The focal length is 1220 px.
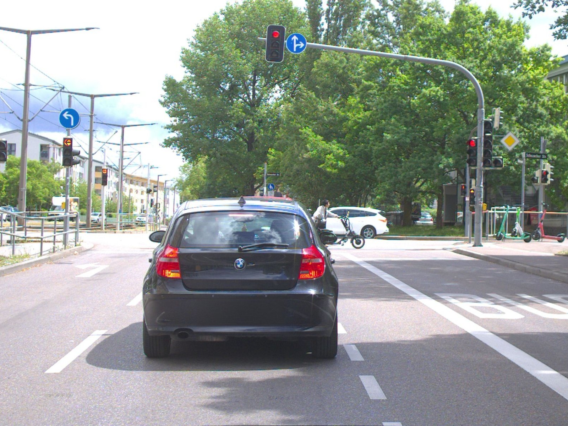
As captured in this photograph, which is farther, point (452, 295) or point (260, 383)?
point (452, 295)

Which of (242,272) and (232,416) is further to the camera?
(242,272)

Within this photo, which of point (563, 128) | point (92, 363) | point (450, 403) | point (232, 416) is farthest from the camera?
point (563, 128)

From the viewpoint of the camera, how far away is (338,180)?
76768 mm

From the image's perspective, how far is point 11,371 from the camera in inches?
393

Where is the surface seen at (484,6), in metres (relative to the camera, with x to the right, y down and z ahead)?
(10.78, -11.07, 65.51)

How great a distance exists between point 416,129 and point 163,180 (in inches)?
684

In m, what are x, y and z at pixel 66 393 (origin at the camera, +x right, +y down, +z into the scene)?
(-1.60, 1.32, 8.97)

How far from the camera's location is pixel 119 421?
8024 millimetres

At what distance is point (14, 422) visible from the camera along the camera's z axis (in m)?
7.89

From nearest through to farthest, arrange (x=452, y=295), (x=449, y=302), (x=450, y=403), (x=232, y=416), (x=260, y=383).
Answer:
(x=232, y=416), (x=450, y=403), (x=260, y=383), (x=449, y=302), (x=452, y=295)

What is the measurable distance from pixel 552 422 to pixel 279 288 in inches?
108

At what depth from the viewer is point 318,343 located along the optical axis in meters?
10.7

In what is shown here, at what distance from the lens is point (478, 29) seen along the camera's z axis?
6380 centimetres

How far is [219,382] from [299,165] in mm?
66765

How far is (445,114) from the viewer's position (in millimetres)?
68701

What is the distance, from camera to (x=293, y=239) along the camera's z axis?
1076 centimetres

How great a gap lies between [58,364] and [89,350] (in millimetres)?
1027

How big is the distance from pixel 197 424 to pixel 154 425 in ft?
0.94

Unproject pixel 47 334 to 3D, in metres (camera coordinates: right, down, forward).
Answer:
(-2.48, 1.26, 12.77)

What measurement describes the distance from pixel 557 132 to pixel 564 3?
40.2 m

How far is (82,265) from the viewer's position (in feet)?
82.7

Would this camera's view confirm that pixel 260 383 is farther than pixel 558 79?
No
